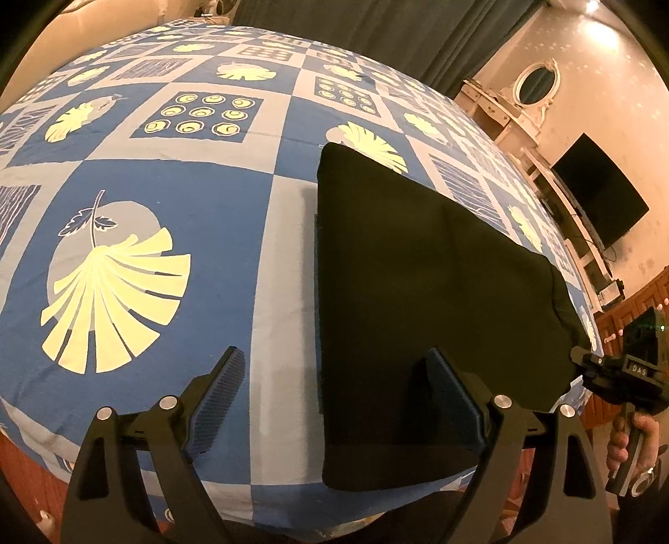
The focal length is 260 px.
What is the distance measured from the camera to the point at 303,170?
0.801 ft

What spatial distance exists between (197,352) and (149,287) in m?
0.05

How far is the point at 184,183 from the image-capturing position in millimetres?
182

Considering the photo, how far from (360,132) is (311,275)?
292 millimetres

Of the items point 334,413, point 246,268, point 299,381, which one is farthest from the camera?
point 246,268

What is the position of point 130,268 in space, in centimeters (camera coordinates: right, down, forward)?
(-13.8, -0.8, 13.2)

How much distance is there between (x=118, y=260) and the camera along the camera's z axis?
0.13 m

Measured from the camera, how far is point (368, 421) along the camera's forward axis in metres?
0.12

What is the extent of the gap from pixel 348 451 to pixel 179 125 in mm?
352

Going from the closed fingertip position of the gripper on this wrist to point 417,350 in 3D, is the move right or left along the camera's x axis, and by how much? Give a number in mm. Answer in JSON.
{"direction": "right", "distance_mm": 46}

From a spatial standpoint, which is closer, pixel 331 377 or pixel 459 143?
pixel 331 377

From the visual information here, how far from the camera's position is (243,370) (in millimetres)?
112

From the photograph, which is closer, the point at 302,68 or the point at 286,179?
the point at 286,179

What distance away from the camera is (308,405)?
13.6 centimetres

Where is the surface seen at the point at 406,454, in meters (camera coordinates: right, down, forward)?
(0.037, 0.092, 0.109)

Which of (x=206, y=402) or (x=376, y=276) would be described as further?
(x=376, y=276)

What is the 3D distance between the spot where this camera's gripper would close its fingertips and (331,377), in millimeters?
17

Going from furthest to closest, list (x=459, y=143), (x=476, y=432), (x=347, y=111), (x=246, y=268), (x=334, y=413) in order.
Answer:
(x=459, y=143) > (x=347, y=111) > (x=246, y=268) > (x=334, y=413) > (x=476, y=432)

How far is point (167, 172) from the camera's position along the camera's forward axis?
0.18 m

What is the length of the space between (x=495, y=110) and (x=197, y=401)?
2787mm

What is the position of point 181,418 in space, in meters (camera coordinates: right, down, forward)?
(-0.049, 0.044, 0.062)

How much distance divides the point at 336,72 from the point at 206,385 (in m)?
0.79

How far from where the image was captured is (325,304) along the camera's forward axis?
14.5cm

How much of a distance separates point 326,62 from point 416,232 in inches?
31.43

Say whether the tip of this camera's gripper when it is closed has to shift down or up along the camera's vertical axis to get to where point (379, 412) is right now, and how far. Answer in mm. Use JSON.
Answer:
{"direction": "down", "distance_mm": 33}

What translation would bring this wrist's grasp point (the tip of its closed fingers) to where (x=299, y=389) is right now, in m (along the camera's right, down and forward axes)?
(-0.021, 0.030, 0.009)

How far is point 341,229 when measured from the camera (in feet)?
0.54
